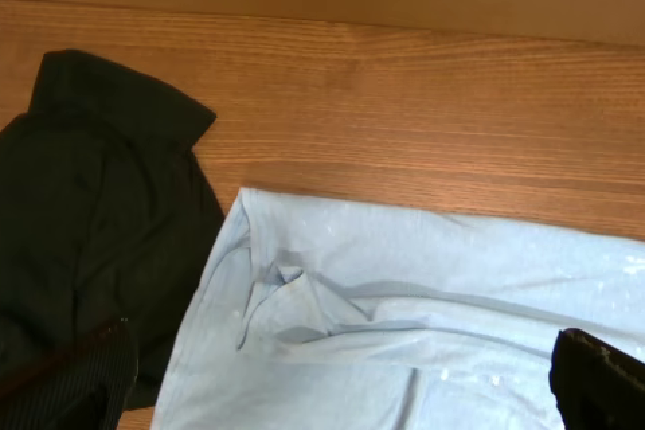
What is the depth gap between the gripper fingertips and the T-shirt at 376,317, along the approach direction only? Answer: approximately 25.7 centimetres
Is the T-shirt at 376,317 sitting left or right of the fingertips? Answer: right
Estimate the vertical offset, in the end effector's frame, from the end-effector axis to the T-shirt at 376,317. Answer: 22.8 centimetres down
